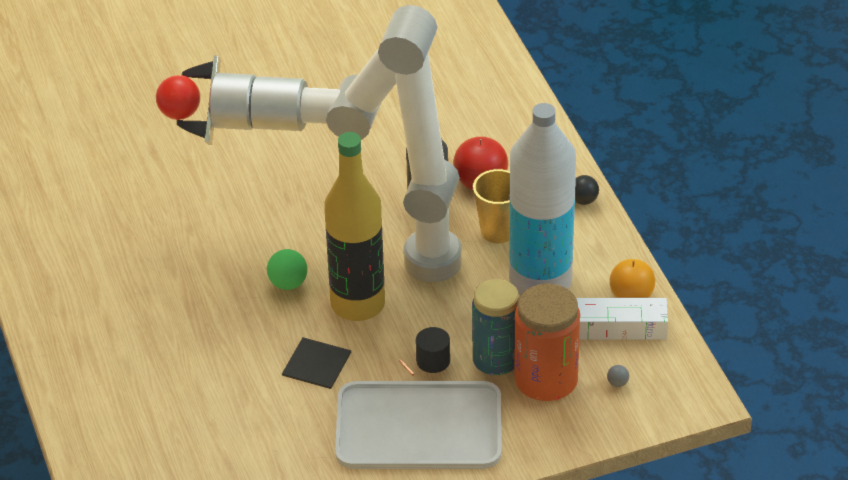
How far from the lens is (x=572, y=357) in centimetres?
330.0

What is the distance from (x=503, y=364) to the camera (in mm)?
3359

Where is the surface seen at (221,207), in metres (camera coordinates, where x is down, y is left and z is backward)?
(-0.047, 0.292, -3.624)

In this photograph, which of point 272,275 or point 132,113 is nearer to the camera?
point 272,275

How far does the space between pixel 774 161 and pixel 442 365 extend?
1727 millimetres

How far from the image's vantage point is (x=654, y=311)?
341.0 centimetres

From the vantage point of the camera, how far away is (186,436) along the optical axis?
3.312 m

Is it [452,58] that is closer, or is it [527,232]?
[527,232]

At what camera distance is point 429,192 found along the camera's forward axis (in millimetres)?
3391

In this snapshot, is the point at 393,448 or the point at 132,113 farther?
the point at 132,113

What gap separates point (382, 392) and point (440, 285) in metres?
0.217

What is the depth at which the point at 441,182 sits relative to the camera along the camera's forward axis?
3.404 meters

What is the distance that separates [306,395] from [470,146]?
0.474 meters

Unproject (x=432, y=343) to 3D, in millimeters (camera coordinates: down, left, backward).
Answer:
(138, -11, -3366)

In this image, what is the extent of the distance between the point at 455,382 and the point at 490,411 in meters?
0.065

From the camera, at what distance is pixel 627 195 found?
192.09 inches

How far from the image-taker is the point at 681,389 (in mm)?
3355
